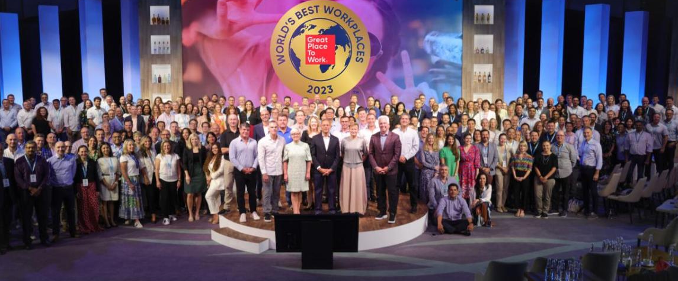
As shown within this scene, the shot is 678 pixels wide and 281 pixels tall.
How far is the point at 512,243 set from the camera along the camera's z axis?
7312 mm

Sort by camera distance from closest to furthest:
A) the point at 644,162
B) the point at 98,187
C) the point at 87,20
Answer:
the point at 98,187 < the point at 644,162 < the point at 87,20

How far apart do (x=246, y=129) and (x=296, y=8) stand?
6.50 metres

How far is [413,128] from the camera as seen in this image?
29.0ft

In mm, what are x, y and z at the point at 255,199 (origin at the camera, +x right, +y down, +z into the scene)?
(-1190, 847, 7675)

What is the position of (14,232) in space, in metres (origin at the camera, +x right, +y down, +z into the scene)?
(-4.86, 1.38, 8.03)

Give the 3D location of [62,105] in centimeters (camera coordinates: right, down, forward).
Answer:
(-555, -71, 1075)

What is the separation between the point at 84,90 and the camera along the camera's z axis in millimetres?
12894

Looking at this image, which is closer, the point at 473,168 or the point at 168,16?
the point at 473,168

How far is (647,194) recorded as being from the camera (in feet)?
29.4

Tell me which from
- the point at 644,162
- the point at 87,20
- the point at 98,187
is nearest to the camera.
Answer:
the point at 98,187

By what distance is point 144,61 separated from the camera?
12.9 metres

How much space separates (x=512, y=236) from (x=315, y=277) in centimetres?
321

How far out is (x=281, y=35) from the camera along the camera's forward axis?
1325 centimetres

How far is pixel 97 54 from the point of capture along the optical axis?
42.4ft

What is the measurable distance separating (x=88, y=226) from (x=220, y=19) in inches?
266

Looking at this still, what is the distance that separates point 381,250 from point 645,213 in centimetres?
517

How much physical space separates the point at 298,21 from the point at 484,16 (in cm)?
452

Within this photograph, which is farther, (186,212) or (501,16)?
(501,16)

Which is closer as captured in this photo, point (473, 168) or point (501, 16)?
point (473, 168)

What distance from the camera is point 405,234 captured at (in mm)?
7441

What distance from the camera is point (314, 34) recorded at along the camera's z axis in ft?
43.8

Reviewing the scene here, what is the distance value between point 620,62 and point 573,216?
6725 millimetres
